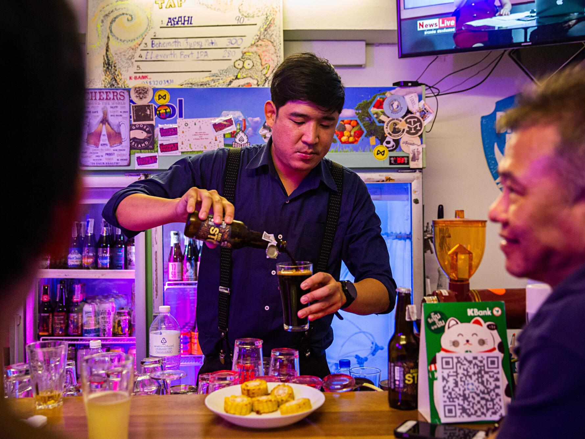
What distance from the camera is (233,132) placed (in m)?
3.43

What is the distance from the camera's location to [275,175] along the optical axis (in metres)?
2.28

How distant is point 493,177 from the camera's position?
13.1 feet

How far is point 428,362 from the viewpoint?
52.4 inches

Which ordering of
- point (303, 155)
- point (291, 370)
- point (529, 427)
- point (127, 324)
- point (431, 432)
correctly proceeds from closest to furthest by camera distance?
point (529, 427)
point (431, 432)
point (291, 370)
point (303, 155)
point (127, 324)

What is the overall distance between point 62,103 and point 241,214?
1821 millimetres

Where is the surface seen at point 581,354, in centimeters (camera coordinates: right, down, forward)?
(40, 18, 70)

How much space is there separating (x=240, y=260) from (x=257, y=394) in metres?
0.90

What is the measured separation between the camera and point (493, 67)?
3.98 metres

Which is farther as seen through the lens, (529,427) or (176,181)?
(176,181)

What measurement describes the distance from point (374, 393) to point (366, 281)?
1.89 ft

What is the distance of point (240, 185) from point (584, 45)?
306cm

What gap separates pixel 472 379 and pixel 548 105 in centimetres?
74

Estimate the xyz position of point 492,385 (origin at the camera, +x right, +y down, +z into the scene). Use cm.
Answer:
(52, 43, 132)

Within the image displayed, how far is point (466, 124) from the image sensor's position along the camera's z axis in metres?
3.99

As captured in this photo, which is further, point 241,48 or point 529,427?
point 241,48

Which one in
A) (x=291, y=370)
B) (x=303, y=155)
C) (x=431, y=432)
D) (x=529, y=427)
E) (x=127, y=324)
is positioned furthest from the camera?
(x=127, y=324)

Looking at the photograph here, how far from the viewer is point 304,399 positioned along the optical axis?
1.31m

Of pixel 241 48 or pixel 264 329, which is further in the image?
pixel 241 48

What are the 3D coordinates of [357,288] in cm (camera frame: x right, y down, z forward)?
(26, 27, 201)

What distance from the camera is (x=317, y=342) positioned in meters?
2.16

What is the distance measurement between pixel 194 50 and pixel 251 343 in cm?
270

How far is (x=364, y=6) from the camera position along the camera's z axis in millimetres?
3737
